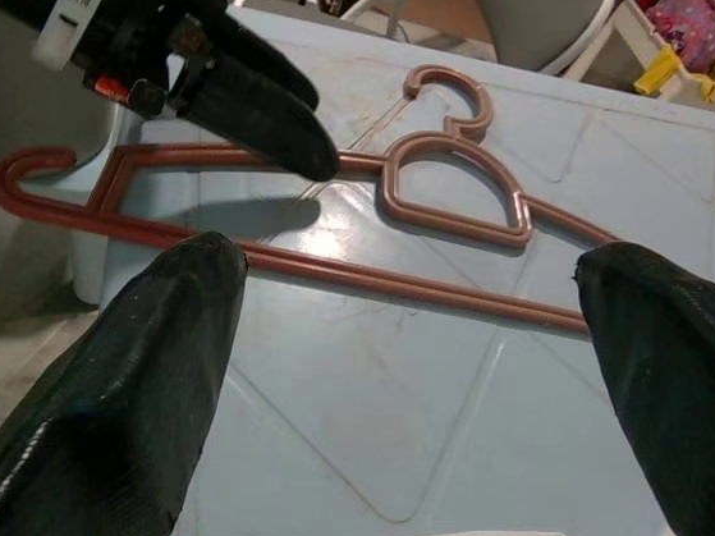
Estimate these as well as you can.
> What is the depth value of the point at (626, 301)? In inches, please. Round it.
3
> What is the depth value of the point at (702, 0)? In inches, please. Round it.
39
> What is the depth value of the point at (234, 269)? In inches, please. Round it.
4
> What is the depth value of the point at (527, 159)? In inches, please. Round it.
12
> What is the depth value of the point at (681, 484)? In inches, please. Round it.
3
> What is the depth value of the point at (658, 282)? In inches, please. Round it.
3
